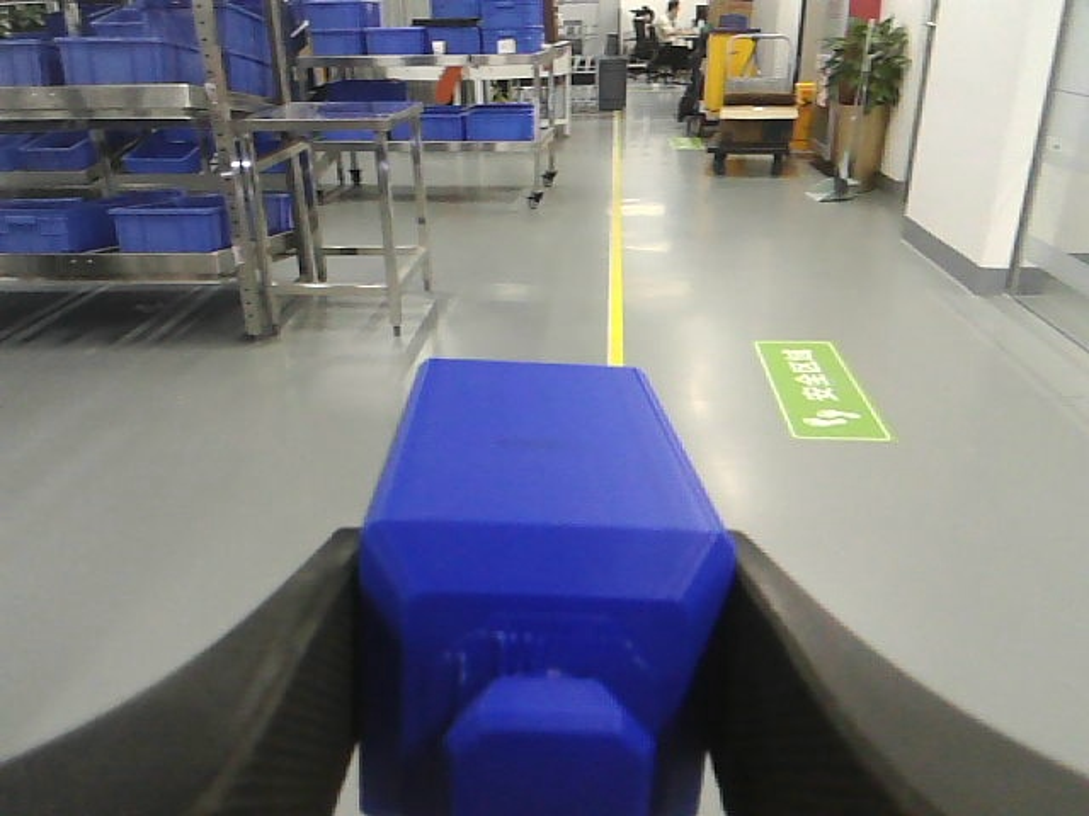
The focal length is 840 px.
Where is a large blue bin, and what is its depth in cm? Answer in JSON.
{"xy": [547, 544], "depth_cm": 10.3}
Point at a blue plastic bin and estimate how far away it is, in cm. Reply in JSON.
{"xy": [28, 60], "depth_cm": 265.1}
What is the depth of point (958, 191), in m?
3.64
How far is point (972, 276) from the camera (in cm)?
350.4
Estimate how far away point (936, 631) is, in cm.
160.8
